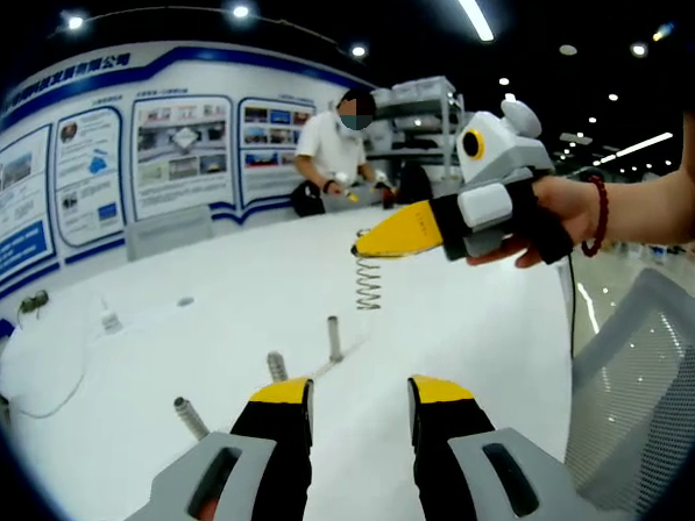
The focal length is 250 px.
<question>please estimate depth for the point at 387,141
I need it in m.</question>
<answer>2.48 metres</answer>
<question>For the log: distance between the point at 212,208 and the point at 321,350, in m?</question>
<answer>2.13 metres</answer>
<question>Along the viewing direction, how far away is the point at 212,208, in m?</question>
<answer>1.96 metres</answer>
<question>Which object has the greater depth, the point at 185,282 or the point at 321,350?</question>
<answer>the point at 185,282</answer>
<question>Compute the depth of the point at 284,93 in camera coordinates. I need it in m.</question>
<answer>2.16 metres</answer>
